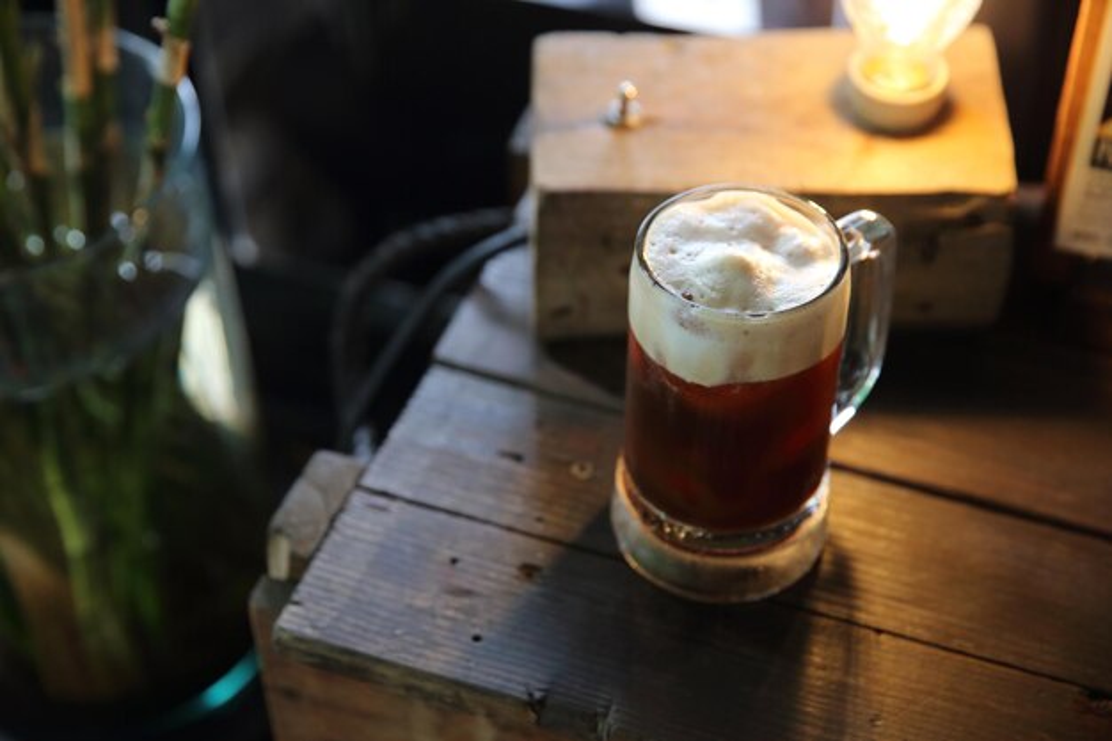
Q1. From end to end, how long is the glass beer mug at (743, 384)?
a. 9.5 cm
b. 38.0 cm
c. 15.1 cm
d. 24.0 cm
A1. c

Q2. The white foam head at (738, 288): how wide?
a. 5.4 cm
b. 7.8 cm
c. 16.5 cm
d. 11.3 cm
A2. b

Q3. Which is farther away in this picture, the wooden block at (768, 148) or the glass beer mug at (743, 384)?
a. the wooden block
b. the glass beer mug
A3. a

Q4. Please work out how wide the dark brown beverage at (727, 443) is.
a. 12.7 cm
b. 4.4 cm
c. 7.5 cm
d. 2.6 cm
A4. c

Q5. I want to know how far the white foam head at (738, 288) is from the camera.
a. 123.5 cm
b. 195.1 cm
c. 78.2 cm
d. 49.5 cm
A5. c

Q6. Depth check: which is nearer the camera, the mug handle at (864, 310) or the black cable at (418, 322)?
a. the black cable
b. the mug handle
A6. b

